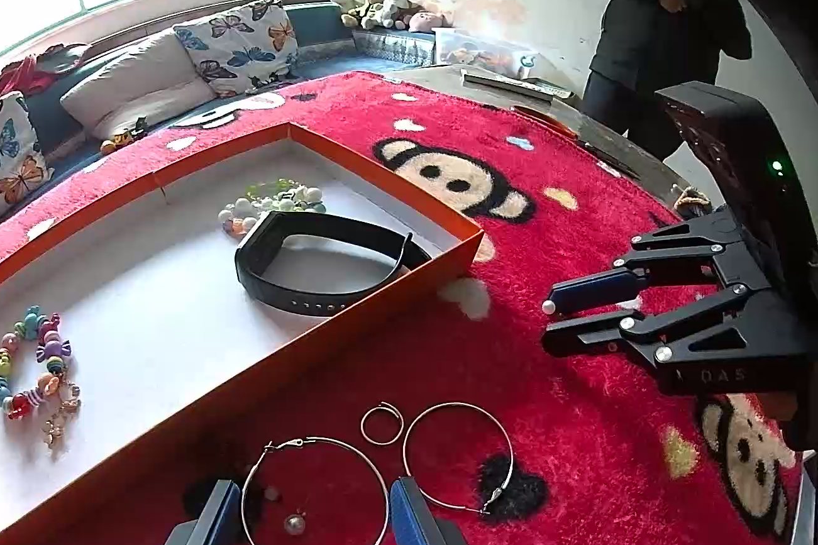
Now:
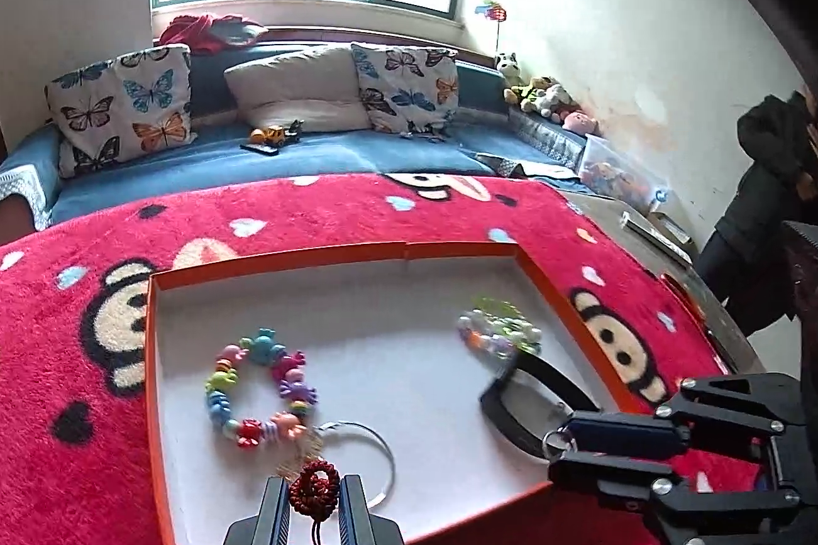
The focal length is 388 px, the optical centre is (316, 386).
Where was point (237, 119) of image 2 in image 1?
[87, 139]
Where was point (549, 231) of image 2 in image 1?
[352, 105]
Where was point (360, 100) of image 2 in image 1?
[198, 76]
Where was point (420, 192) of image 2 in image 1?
[205, 125]
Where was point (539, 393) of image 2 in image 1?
[330, 250]
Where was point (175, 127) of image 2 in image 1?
[30, 170]
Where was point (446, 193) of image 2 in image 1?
[234, 116]
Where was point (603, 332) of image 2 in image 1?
[425, 169]
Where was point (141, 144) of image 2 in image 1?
[4, 198]
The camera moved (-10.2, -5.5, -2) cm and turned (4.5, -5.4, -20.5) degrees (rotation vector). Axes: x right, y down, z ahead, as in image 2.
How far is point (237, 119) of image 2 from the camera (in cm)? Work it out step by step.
In image 1: (87, 139)
Lens distortion: too large to triangulate
Depth ≈ 135.3 cm
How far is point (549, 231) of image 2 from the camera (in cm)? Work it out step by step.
In image 1: (352, 105)
Lens distortion: too large to triangulate
Depth ≈ 36.9 cm
